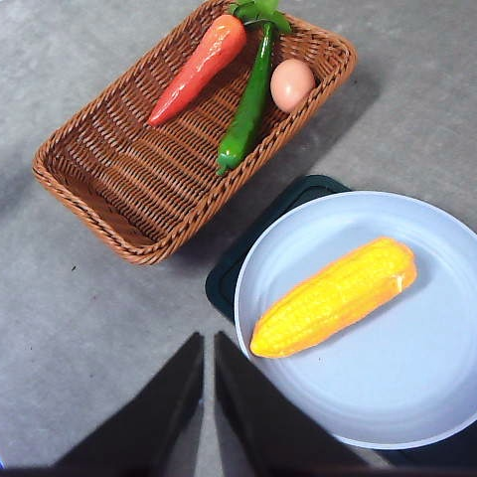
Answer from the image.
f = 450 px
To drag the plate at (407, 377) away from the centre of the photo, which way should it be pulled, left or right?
Right
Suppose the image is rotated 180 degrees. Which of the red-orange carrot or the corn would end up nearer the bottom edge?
The red-orange carrot
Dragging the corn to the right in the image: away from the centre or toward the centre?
Away from the centre
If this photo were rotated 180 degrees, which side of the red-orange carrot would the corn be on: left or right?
Left
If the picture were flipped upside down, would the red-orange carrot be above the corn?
No
